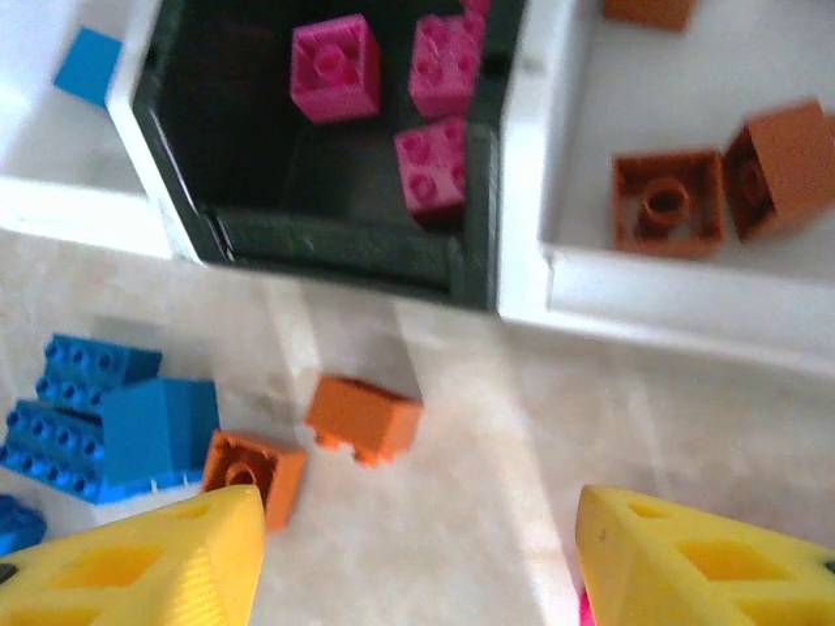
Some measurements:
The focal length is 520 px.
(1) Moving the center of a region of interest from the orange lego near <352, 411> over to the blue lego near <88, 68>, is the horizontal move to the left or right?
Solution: Left.
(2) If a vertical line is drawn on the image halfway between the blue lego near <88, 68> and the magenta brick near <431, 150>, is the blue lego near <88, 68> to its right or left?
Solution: Left.
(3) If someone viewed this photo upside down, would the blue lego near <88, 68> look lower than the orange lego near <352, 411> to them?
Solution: Yes.
